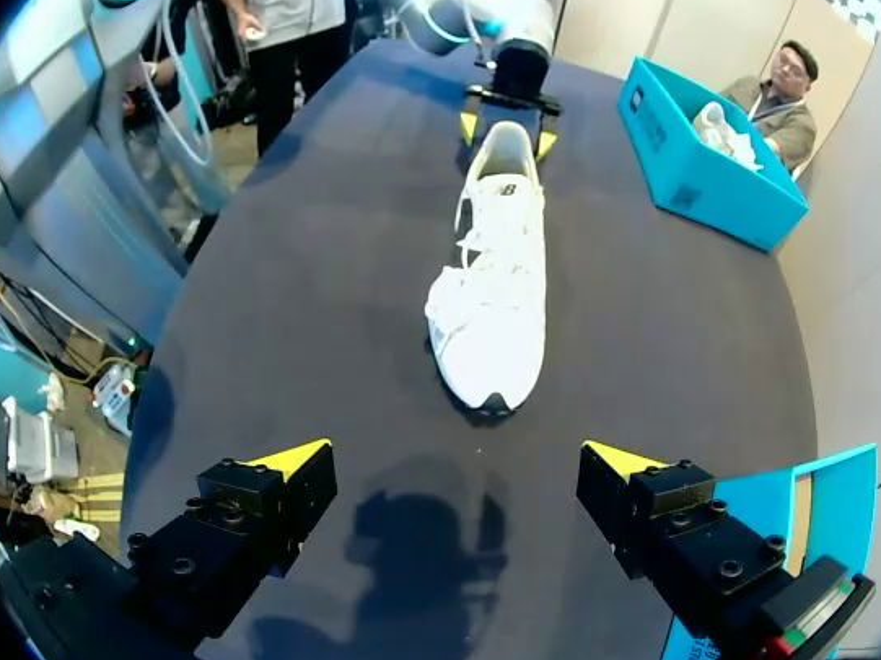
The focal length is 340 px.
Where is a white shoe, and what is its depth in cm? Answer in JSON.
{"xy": [484, 308], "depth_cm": 27.4}
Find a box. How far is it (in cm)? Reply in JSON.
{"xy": [697, 183], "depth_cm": 39.0}
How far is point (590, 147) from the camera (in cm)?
51.0
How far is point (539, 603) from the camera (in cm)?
22.8
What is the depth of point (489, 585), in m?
0.24
